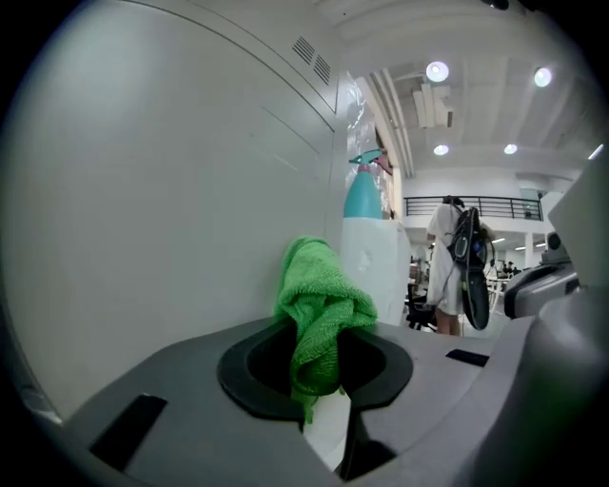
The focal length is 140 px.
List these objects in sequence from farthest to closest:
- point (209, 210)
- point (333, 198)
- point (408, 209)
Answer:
point (408, 209) → point (333, 198) → point (209, 210)

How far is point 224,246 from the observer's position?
0.228 feet

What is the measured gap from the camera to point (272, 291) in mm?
95

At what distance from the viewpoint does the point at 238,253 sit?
0.249 feet

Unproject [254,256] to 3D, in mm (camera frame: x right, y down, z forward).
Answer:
(-32, 8, 84)

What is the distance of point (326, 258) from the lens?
95mm

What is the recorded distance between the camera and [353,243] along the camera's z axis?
0.591 ft

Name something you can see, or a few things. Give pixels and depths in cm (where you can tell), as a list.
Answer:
- person (452, 267)
- pale locker door (144, 210)
- cloth (323, 309): 7.4 cm

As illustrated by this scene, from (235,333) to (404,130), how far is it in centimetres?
548.5

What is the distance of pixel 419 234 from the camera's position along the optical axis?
188.47 inches

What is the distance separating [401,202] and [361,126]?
537.1cm

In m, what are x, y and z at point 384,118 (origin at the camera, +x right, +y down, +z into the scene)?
(2.061, -3.342, 2.862)

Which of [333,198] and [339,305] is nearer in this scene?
[339,305]

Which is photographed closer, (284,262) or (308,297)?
(308,297)

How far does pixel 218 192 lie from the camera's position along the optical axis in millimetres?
65

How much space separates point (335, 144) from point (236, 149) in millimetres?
122

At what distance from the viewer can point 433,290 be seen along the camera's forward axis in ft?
3.149

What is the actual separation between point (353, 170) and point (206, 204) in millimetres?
337
